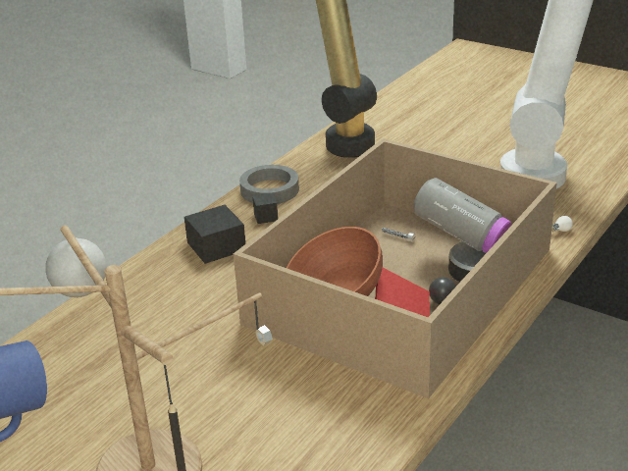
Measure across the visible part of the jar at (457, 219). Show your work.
True size: about 6.0 cm
Opposite edges: (450, 233), (471, 198)
Size in pixels = sqrt((471 - 450)^2 + (233 - 198)^2) = 41 px
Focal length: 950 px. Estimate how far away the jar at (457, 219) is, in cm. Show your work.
Depth = focal length * true size / size in pixels = 950 * 6.0 / 41 = 139.0 cm
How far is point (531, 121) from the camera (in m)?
1.567
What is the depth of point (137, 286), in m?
1.438
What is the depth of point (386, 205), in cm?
160.7
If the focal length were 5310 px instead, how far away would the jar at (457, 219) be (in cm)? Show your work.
Depth = focal length * true size / size in pixels = 5310 * 6.0 / 41 = 777.1 cm
